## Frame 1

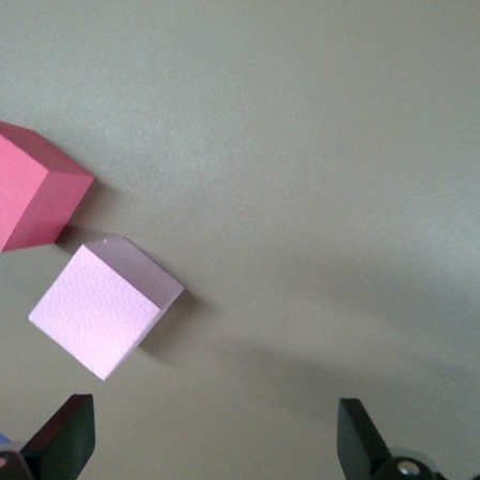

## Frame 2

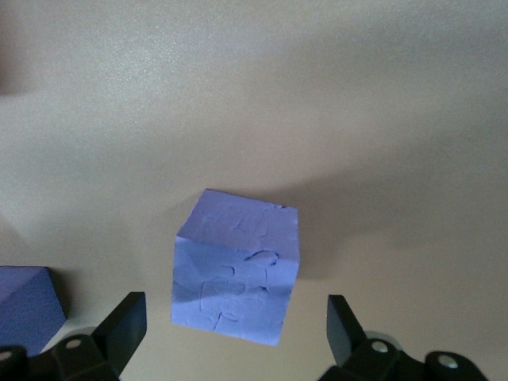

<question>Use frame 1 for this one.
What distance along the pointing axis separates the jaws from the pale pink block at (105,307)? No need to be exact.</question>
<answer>Roughly 9 cm ahead of the tips.</answer>
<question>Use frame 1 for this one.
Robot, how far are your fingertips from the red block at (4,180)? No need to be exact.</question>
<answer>19 cm in a straight line.</answer>
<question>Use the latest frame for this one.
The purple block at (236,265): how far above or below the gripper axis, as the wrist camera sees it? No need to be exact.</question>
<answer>3 cm up.</answer>
